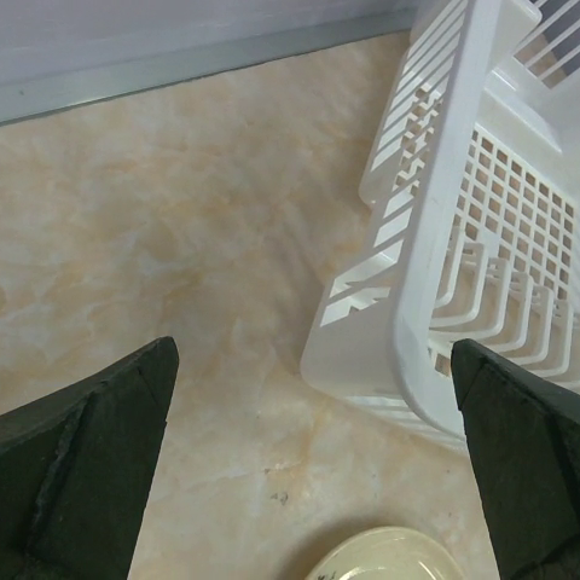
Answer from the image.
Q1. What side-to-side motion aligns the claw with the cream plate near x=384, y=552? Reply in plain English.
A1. Maybe 1.8 inches to the right.

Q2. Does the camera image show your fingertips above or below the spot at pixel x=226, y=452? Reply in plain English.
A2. The fingertips appear above the spot at pixel x=226, y=452 in the camera image.

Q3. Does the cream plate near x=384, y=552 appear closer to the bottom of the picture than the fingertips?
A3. Yes.

